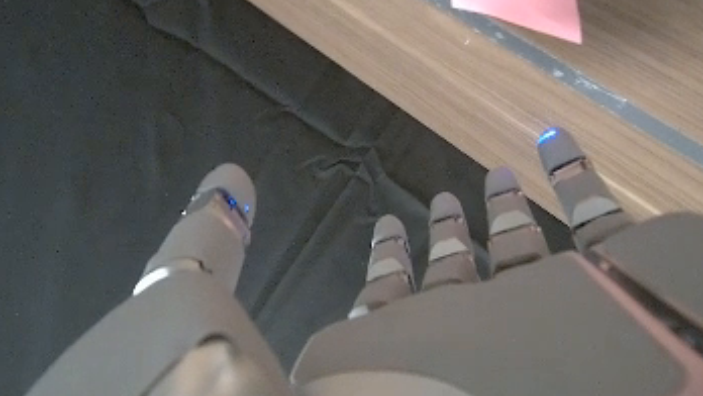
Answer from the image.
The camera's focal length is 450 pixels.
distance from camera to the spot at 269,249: 53 cm
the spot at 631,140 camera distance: 27 cm
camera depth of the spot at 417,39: 34 cm
